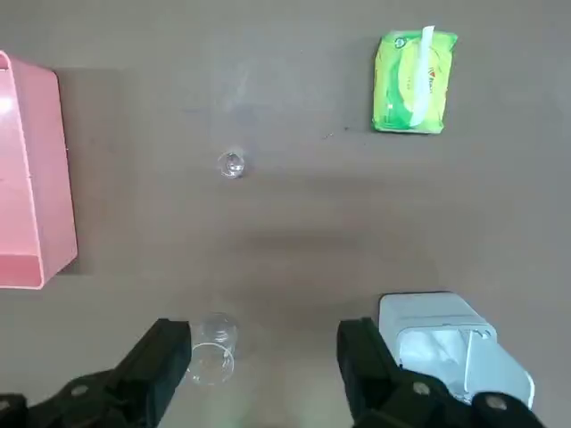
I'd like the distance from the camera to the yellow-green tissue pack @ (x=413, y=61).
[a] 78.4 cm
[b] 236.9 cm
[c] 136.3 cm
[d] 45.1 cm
d
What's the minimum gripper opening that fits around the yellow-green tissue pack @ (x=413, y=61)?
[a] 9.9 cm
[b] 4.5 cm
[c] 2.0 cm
a
